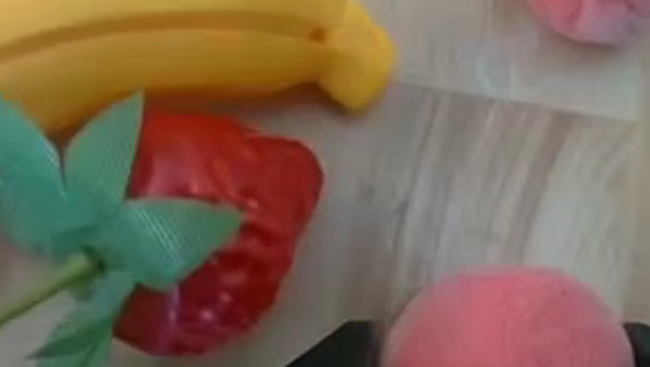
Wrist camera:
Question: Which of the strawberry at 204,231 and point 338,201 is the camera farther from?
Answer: point 338,201

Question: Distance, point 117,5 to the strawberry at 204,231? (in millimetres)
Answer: 30 millimetres

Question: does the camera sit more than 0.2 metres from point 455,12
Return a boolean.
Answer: false

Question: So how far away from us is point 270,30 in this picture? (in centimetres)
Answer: 9.8 centimetres

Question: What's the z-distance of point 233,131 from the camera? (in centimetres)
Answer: 9.6 centimetres

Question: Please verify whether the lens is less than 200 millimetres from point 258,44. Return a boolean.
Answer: true

